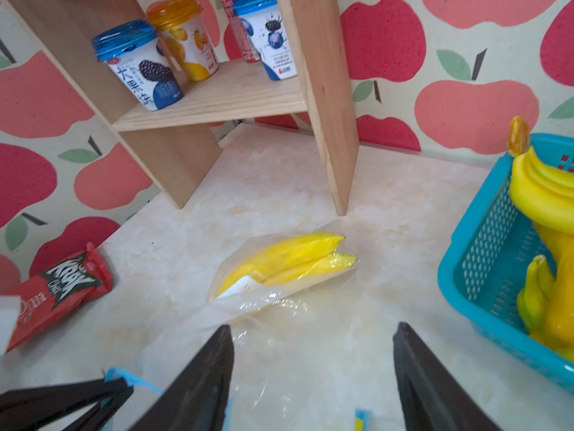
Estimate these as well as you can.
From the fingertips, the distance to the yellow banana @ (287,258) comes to 0.27 m.
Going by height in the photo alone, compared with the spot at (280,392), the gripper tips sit higher.
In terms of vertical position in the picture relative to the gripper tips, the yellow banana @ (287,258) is further up.
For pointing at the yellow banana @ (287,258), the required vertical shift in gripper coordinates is down.
